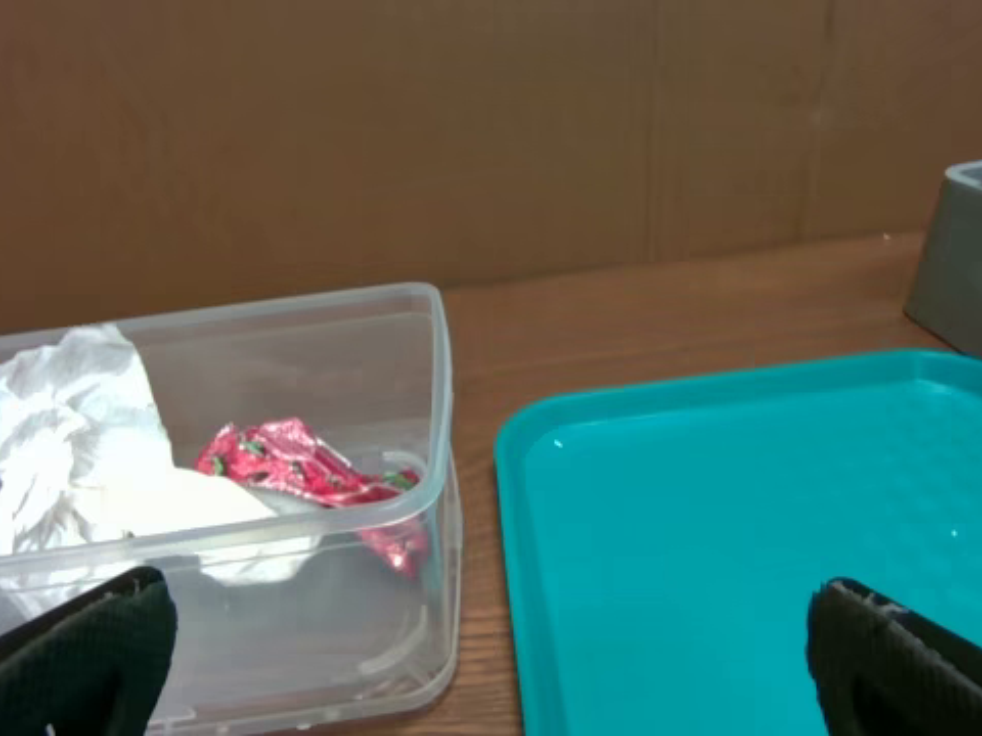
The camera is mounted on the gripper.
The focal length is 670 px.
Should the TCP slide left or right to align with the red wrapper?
Left
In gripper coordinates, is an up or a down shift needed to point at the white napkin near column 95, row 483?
Down
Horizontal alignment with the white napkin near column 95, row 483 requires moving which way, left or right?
Left
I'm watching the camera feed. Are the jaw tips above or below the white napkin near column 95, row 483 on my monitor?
Below
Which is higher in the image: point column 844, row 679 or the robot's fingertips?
The robot's fingertips
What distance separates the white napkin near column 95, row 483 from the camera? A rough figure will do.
~32 centimeters
